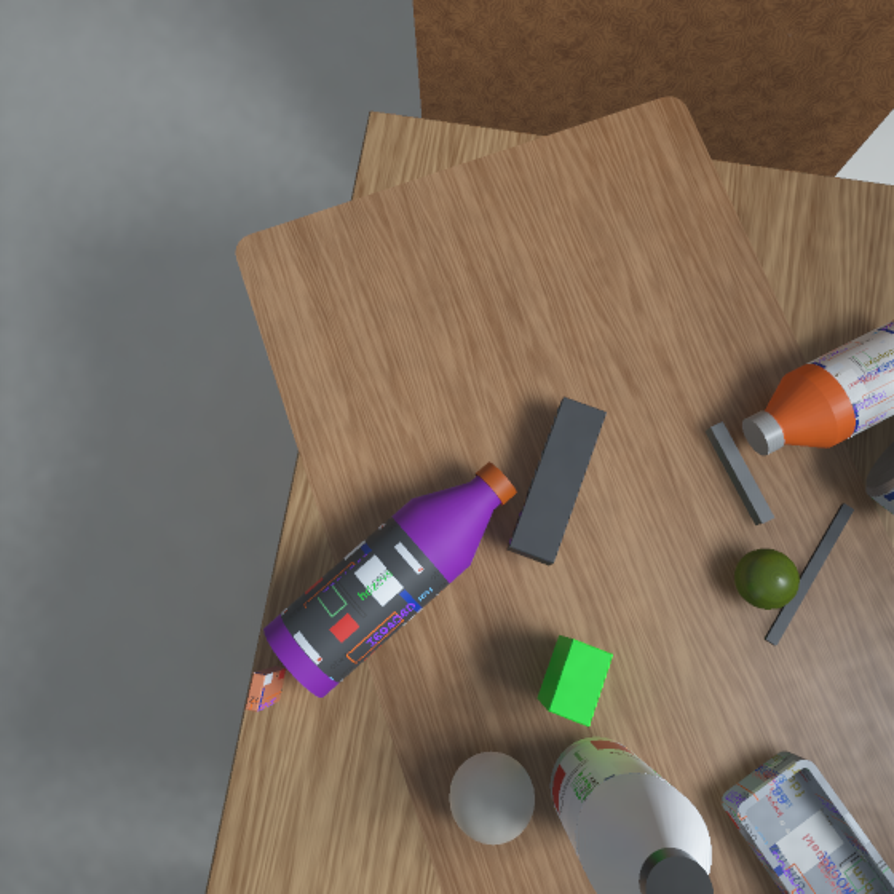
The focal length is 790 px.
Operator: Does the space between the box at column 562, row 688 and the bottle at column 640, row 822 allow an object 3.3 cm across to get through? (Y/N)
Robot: N.
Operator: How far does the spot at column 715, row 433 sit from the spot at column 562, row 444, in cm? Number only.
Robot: 11.8
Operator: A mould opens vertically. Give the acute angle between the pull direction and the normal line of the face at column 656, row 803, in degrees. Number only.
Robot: 64
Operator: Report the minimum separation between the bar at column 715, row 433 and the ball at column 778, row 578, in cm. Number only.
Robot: 1.9
